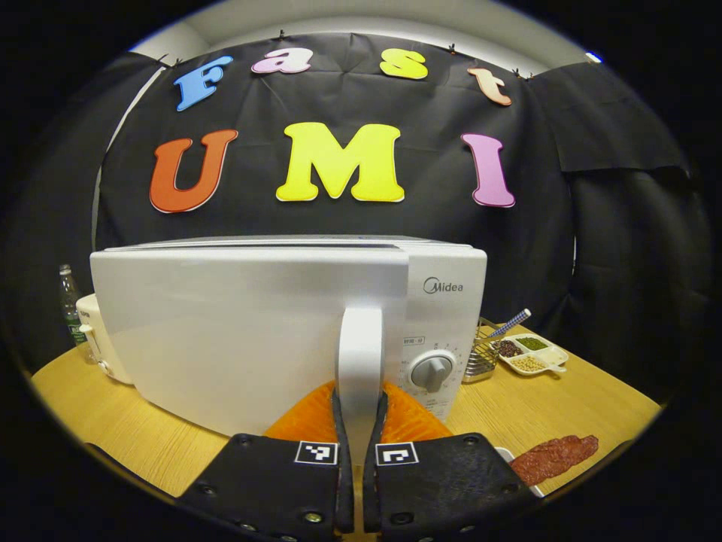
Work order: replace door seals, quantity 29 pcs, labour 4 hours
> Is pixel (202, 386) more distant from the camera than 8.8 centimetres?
yes
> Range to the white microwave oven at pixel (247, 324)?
13 centimetres
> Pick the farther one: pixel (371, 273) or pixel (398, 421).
pixel (371, 273)
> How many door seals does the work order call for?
The work order calls for 29 pcs of door seals.
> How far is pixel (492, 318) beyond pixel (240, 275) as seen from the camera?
52 centimetres
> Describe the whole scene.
A gripper with orange fingers reaches toward the front of a white appliance on a light wooden table. Food items, a wire basket and a bottle sit around it. Behind the table hangs a black curtain decorated with large, colourful letters.
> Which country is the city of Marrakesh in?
Marrakesh is in Morocco.
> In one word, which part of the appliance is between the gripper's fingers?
Handle
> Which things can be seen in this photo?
There is a white microwave, a bottle, a white appliance, a wire basket, a divided dish of small foods, a reddish-brown piece of what looks like meat, a wooden table, colourful letters on a black curtain, and a gripper.
